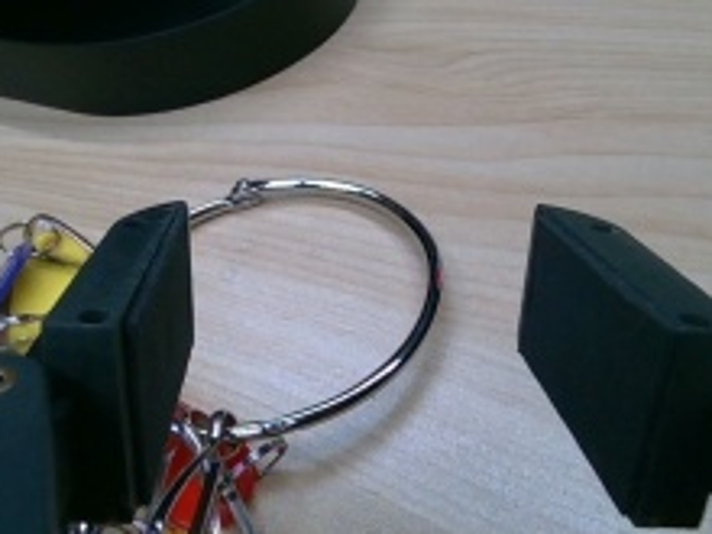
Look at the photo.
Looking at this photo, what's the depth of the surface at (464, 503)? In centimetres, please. 14.1
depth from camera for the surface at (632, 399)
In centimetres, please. 8.0
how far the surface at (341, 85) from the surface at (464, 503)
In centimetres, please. 14.8
